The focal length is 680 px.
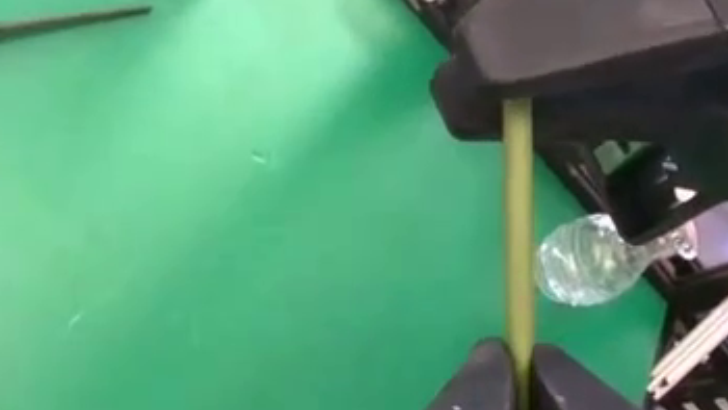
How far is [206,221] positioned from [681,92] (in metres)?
0.339

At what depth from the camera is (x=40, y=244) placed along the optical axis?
368 mm

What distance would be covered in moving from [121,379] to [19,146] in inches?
5.21

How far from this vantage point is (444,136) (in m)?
0.565

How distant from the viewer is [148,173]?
41.3 cm

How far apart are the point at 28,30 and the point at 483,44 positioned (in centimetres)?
37.4

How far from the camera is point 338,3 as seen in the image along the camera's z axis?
546mm

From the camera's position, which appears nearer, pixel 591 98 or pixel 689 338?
pixel 591 98

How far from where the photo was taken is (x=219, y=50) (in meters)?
0.469

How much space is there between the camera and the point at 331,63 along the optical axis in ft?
1.709

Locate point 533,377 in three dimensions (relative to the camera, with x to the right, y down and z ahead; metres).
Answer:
(0.023, 0.024, 0.089)

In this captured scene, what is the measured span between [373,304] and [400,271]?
0.124ft

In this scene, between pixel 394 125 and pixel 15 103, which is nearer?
pixel 15 103

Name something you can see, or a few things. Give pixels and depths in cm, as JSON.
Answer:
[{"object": "green stem", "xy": [516, 306], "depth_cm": 9.6}]

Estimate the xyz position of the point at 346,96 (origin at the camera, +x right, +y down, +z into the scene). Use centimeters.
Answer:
(-1.1, -8.0, 51.8)

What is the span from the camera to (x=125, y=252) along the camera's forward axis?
38.9 cm

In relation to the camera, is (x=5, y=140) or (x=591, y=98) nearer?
(x=591, y=98)

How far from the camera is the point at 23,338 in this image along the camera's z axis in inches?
13.70
